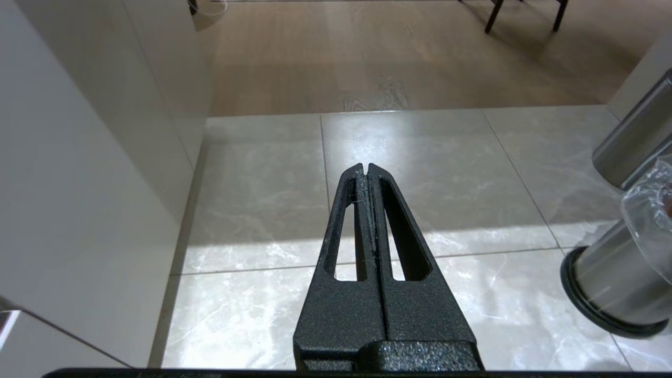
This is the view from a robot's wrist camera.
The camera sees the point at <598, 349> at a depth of 75.3 centimeters.
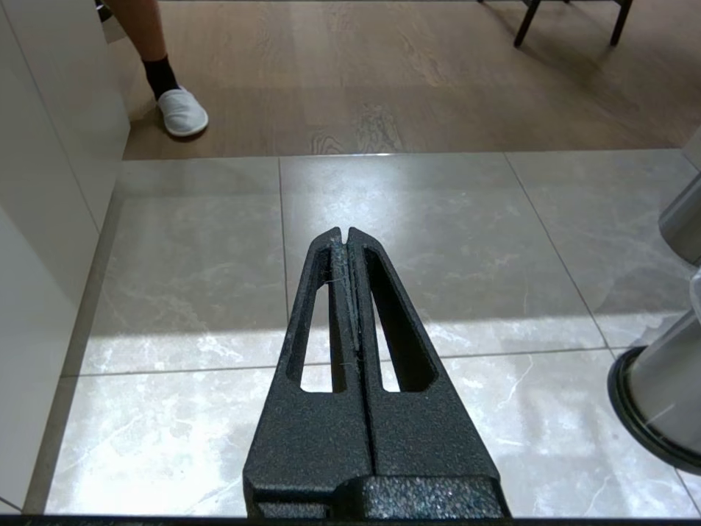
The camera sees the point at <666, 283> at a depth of 110.5 centimeters.
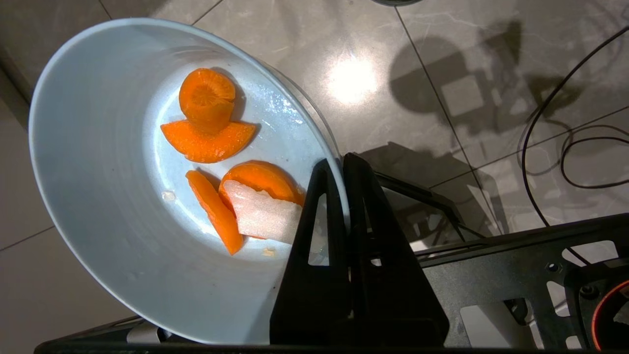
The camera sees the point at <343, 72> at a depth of 70.3 centimeters.
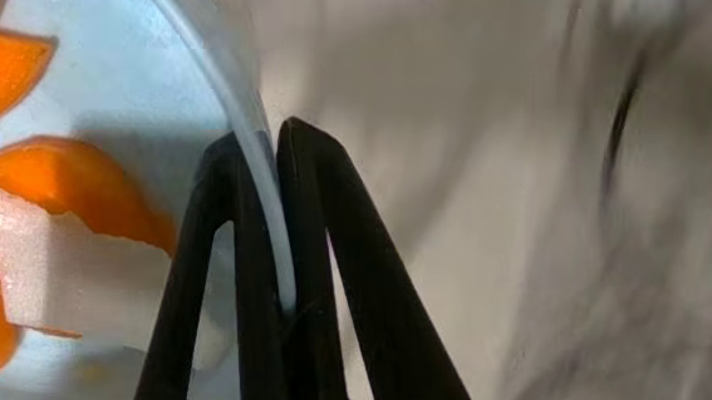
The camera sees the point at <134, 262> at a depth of 12.8 centimeters.
